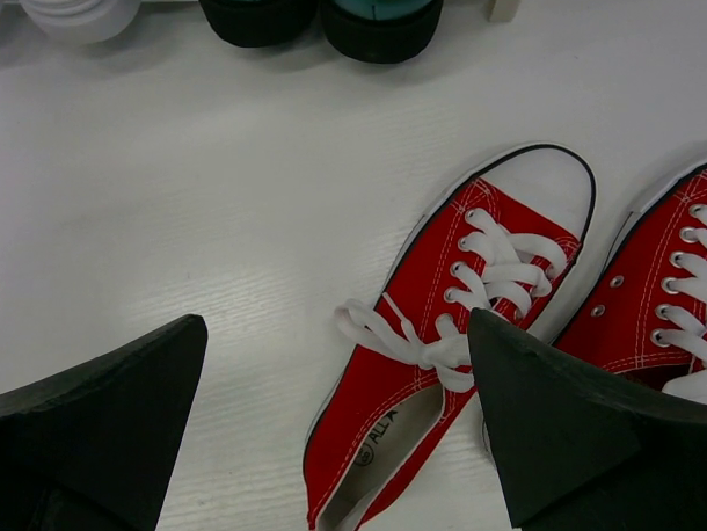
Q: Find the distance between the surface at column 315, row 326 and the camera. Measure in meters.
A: Depth: 0.294 m.
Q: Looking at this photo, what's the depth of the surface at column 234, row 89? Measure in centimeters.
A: The surface at column 234, row 89 sits about 31.5 cm away.
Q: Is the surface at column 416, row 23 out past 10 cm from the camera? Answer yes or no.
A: yes
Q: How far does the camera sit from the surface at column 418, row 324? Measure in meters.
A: Depth: 0.242 m.
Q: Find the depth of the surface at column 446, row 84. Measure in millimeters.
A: Roughly 310 mm.
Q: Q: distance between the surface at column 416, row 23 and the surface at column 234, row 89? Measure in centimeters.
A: ~13.4 cm
